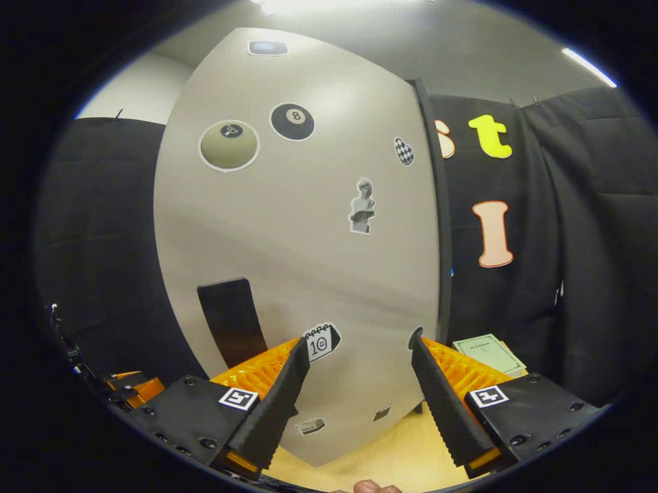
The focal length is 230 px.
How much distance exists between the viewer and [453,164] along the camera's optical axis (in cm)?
73.8

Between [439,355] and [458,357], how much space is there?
12mm

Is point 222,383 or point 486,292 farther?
point 486,292

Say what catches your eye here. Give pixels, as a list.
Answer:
- cabinet door (302, 233)

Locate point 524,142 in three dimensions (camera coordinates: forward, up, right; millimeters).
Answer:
(608, 593, 901)

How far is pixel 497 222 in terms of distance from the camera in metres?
0.693

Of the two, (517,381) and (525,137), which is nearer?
(517,381)

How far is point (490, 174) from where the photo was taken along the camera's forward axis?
2.274 feet

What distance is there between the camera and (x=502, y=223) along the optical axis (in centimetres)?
68.7

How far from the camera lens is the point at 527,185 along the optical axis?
62.9cm

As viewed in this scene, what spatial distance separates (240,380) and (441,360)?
11.0 centimetres

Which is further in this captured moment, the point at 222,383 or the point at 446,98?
the point at 446,98

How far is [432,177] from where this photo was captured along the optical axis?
300mm

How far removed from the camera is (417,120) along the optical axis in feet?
0.907

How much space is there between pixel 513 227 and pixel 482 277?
0.929ft

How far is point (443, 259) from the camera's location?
1.033 ft

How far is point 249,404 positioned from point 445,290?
1.132 ft

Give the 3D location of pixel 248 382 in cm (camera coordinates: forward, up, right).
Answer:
(8.4, -7.6, -4.3)
